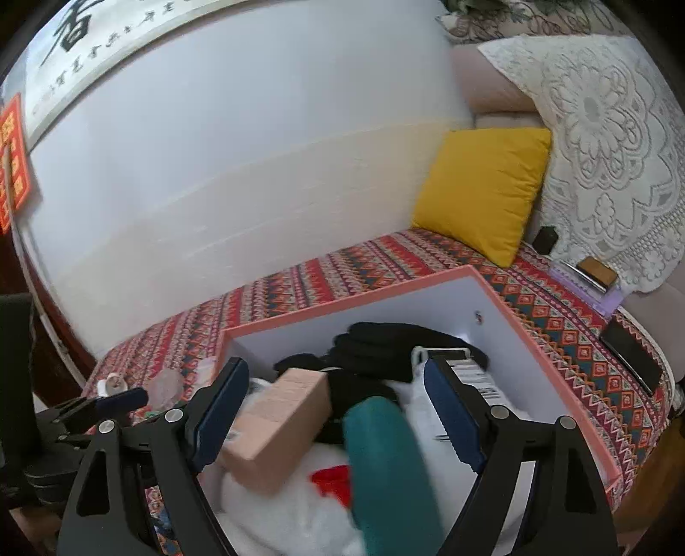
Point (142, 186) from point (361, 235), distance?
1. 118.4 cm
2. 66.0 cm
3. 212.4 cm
2
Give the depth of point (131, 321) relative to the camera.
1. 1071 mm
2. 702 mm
2
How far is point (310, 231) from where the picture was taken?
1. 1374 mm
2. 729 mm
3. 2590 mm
2
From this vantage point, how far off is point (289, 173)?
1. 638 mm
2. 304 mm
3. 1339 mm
1
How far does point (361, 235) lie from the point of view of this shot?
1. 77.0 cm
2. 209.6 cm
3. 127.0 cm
1
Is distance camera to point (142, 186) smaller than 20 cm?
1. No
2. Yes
1
